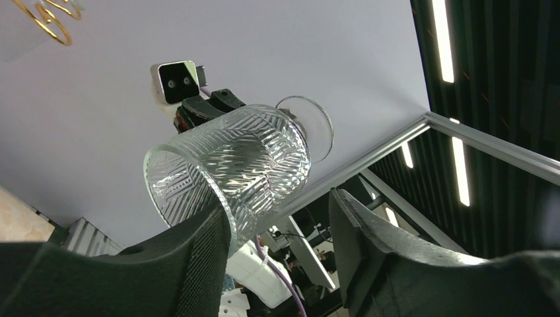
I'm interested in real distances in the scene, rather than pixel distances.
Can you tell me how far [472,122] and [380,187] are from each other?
8.585 feet

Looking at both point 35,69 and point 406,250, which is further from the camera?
point 35,69

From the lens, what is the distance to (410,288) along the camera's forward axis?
2.25 inches

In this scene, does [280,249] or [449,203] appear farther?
[449,203]

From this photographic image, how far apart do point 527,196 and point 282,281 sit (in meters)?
2.732

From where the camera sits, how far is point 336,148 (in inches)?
31.56

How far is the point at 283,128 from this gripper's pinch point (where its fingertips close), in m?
0.040

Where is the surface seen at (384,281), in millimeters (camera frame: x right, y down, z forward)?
(25, 30, 70)

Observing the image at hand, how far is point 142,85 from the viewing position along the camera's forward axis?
587mm

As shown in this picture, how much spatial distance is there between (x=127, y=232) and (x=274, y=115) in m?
0.714

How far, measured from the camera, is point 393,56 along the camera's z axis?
2.388 feet

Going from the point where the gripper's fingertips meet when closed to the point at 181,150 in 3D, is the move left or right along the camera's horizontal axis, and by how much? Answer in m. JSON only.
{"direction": "left", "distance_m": 0.048}

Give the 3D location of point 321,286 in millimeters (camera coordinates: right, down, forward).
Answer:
(130, 446, 992)

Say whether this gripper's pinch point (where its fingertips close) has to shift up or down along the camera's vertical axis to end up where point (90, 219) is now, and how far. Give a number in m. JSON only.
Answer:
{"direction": "down", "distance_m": 0.127}

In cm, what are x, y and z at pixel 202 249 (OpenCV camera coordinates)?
(-2.5, 2.8, 8.7)

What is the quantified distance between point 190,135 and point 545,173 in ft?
2.295

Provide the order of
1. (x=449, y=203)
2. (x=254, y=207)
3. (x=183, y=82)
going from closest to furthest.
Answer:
(x=254, y=207) < (x=183, y=82) < (x=449, y=203)

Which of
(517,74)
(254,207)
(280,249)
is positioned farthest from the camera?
(517,74)

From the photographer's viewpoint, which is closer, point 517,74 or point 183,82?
point 183,82

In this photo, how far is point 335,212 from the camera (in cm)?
12.9

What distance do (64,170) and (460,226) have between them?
403.3cm

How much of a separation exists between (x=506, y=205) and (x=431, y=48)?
5.212 ft

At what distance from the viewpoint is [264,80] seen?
0.658 meters

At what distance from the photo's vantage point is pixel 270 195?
0.150 metres

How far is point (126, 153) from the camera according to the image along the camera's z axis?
0.637 metres

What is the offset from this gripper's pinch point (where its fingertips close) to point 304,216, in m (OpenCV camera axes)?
(0.066, 0.179, 0.821)

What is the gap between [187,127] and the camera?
0.288 m
